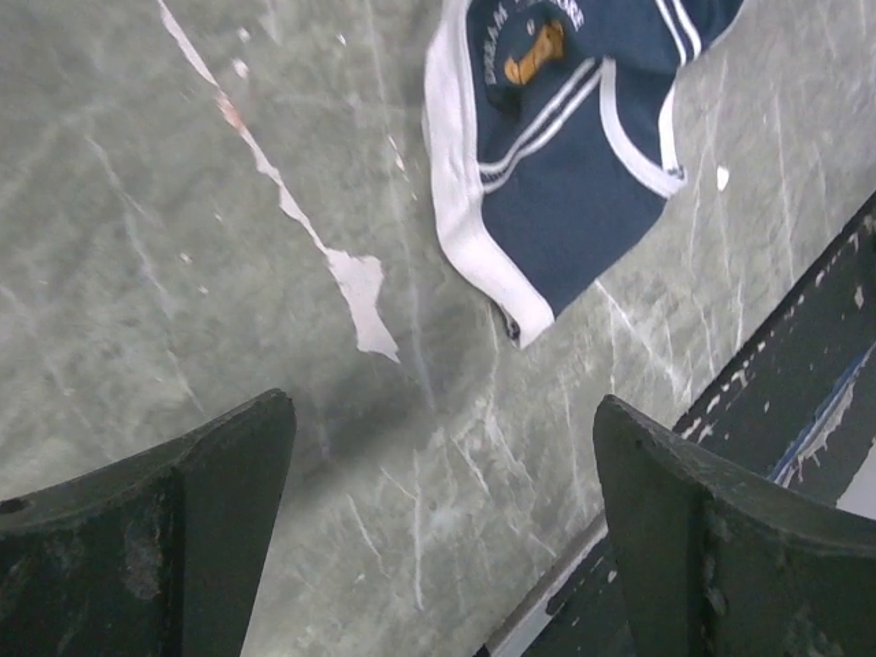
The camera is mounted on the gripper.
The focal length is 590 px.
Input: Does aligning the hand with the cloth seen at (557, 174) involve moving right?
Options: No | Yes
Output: Yes
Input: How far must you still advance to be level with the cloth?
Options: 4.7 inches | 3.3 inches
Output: 3.3 inches
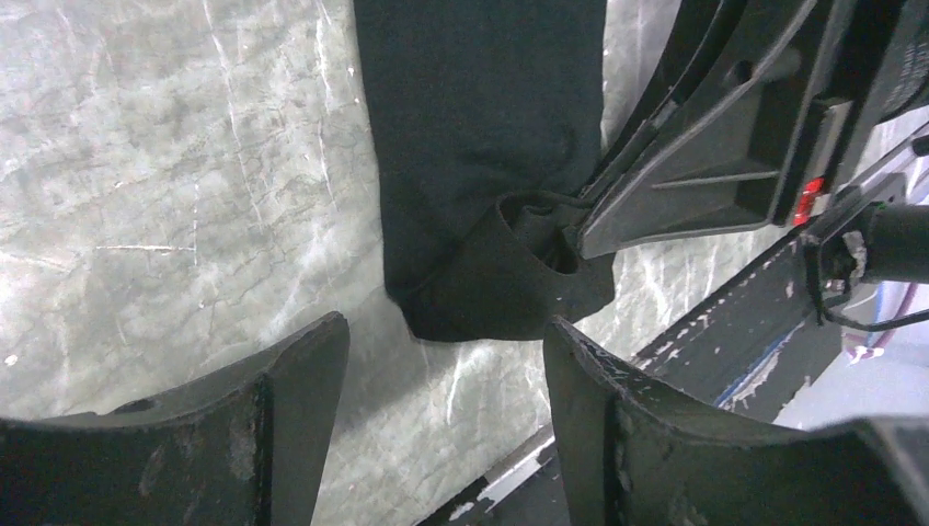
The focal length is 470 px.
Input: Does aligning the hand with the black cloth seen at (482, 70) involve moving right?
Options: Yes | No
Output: Yes
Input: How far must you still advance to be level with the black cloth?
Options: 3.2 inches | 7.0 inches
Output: 3.2 inches
